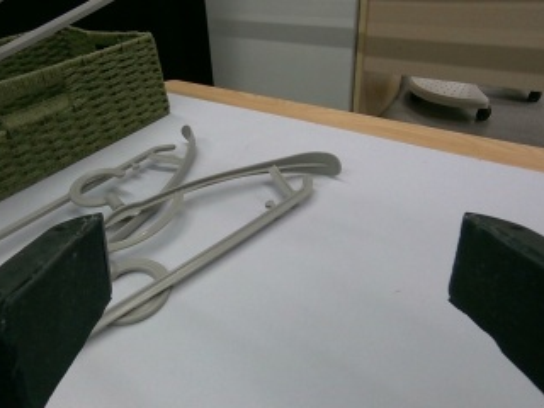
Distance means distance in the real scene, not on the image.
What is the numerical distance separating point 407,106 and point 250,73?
2.650 ft

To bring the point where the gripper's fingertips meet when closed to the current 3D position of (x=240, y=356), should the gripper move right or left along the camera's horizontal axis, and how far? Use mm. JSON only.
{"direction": "left", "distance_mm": 22}

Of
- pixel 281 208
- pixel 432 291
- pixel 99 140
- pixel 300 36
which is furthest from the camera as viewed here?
pixel 300 36

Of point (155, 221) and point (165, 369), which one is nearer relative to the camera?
point (165, 369)

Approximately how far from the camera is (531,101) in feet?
6.073

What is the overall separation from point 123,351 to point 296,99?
155.4 centimetres

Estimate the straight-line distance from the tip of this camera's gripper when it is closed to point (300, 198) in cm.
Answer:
25.3

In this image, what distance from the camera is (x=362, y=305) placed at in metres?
0.273

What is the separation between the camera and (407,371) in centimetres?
23.3

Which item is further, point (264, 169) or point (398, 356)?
point (264, 169)

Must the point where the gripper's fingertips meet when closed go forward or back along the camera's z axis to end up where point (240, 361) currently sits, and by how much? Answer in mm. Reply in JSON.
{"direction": "forward", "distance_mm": 129}

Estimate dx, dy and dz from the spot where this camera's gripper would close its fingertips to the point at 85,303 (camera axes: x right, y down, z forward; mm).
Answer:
(-40, 15, -37)

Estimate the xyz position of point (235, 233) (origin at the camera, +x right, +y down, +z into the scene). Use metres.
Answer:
(-0.033, 0.026, 0.328)

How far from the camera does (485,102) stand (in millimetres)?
1700

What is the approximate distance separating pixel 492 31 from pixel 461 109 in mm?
663

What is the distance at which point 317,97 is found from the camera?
5.336 feet

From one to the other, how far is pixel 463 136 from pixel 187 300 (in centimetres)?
40.7

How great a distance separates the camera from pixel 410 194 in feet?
1.231

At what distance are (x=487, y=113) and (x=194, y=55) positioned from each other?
4.359 feet

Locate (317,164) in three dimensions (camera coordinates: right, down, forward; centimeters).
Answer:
(4.8, -4.3, 40.1)

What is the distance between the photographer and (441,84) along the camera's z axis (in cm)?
179.9

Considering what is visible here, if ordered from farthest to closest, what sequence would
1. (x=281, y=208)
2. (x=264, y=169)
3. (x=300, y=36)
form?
(x=300, y=36) → (x=264, y=169) → (x=281, y=208)

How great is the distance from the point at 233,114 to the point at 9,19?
3.067ft

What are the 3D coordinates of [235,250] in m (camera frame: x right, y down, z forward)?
(-0.033, 0.041, 0.324)

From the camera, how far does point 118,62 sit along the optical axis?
47.3 centimetres

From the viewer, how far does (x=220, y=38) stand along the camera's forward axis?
168.8cm

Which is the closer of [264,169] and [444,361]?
[444,361]
